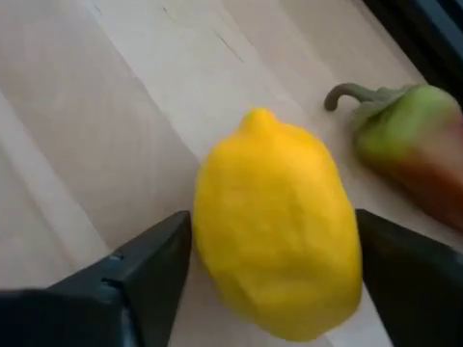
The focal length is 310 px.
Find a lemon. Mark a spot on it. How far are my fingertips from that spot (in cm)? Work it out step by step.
Where the fingertips would meet: pixel (269, 226), depth ~ 10.9 cm
Lemon: pixel (276, 223), depth ~ 8.5 cm
Ahead = object depth - fingertip depth = 8.5 - 10.9 = -2.4 cm
Right of the fingertips ~ 0.0 cm
Down from the fingertips ~ -0.5 cm
Total distance = sqrt(ahead**2 + right**2 + down**2) = sqrt((-2.4)**2 + 0.0**2 + (-0.5)**2) = 2.5 cm
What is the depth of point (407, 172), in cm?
10.2
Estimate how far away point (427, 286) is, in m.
0.068
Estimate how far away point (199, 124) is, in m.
0.118
